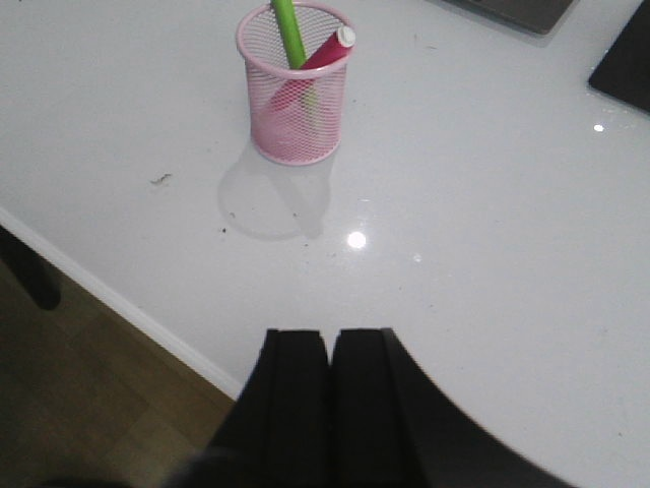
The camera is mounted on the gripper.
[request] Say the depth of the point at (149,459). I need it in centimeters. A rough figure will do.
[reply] 105
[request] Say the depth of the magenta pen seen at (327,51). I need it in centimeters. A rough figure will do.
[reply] 35
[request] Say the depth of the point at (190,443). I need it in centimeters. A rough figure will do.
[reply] 107
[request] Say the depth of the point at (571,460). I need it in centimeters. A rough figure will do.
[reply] 31
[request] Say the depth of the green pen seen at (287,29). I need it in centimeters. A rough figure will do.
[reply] 39
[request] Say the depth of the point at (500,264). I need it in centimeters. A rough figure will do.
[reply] 38
